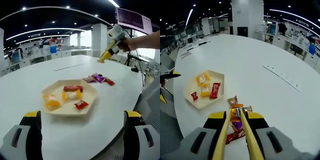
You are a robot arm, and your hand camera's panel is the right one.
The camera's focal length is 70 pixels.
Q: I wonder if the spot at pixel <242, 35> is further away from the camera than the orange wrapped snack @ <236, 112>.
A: yes
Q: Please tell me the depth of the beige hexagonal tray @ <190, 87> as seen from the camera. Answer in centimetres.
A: roughly 29.4 centimetres
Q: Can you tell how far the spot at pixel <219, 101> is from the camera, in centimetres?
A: roughly 27.1 centimetres
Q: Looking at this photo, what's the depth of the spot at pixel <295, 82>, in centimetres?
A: roughly 34.2 centimetres
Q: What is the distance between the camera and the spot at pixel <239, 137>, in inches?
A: roughly 6.6 inches
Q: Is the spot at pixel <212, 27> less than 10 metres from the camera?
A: yes
